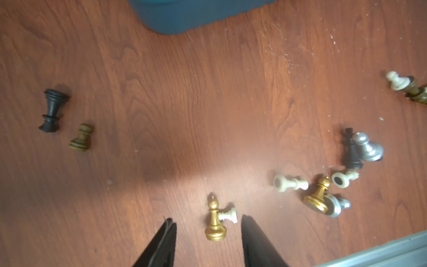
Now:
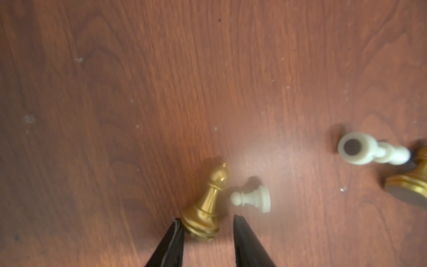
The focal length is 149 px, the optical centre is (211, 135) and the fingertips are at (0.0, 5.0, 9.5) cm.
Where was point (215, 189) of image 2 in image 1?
[214, 211]
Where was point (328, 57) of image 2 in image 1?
[259, 137]
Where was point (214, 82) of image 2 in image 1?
[202, 155]
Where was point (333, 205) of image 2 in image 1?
[277, 216]
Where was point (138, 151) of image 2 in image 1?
[165, 193]
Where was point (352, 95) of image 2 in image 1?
[275, 154]
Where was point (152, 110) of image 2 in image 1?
[172, 171]
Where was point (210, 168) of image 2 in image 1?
[204, 199]
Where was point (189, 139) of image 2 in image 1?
[192, 185]
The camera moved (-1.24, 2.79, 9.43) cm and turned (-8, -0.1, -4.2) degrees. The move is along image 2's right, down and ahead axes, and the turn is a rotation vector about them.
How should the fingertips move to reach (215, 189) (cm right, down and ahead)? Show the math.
In image 1: (214, 211)
Lens distortion: small
Corrected for the turn = (214, 211) rotated by (8, 0.1, 4.2) degrees = (210, 186)
Parallax in x = 210 - 215 = -5 px, too small to triangulate
Estimated depth ≈ 9.8 cm
Right of the camera ≈ 0.3 cm
Down from the camera ≈ 3.3 cm
Offset = (right, down, depth) - fingertips = (0.3, 3.3, 9.8) - (0.0, 5.0, 9.5) = (0.3, -1.7, 0.3) cm
Between the fingers? maybe
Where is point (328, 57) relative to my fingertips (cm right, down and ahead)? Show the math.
In image 1: (259, 137)
Lens distortion: small
Corrected for the turn = (259, 137) rotated by (8, 0.1, 4.2) degrees = (260, 120)
Parallax in x = 260 - 328 = -68 px
Pixels from centre = 260 - 211 = 49 px
Depth = (focal length * move right - pixels from centre * move ahead) / parallax = (149 * (-1.24) - 49 * 9.43) / (-68) = (-184.76 - 462.07) / (-68) = -646.83 / (-68) = 9.5 cm
Right of the camera ≈ 7.5 cm
Down from the camera ≈ -4.7 cm
Offset = (right, down, depth) - fingertips = (7.5, -4.7, 9.5) - (0.0, 5.0, 9.5) = (7.5, -9.7, 0.0) cm
Between the fingers? no
